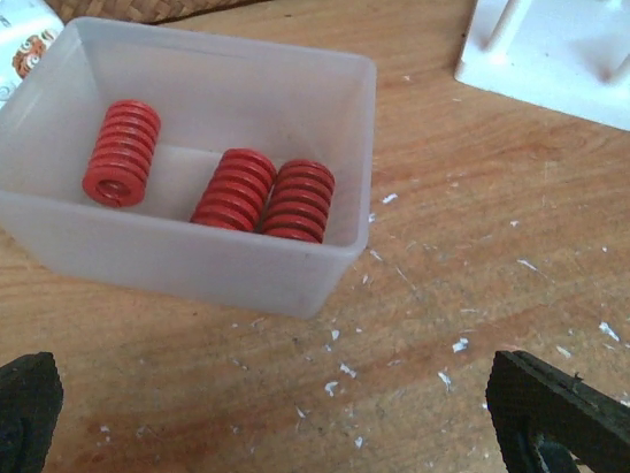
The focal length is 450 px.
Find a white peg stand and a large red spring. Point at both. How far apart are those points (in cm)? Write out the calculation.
White peg stand: pixel (546, 44), depth ~ 31.8 cm
Large red spring: pixel (115, 180), depth ~ 21.2 cm
Offset across the image ~ 29.2 cm
Depth offset = 31.8 - 21.2 = 10.6 cm
Total distance = sqrt(offset across the image**2 + depth offset**2) = sqrt(29.2**2 + 10.6**2) = 31.1 cm
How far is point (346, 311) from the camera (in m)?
0.208
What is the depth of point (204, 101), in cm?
23.3
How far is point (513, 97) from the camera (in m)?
0.302
